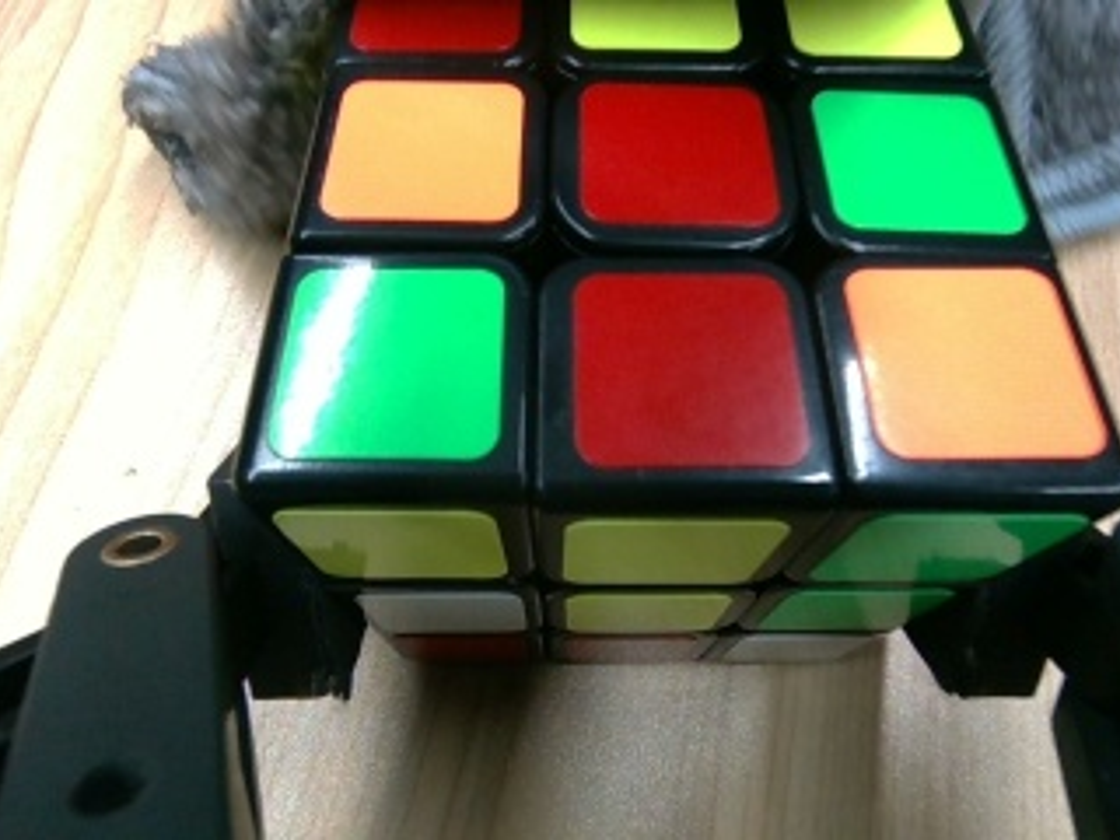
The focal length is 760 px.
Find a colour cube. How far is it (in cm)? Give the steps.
Pixel: (680, 411)
Edge pixels: (267, 330), (1079, 330)
Span in the image = 1079 - 267 = 812 px
Real span ≈ 5.6 cm
Depth = focal length * real span / span in the image = 760 * 5.6 / 812 = 5.2 cm
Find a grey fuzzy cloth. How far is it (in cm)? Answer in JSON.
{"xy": [1111, 117], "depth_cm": 13.5}
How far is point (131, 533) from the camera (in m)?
0.06
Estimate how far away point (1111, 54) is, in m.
0.13
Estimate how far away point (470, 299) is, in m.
0.05
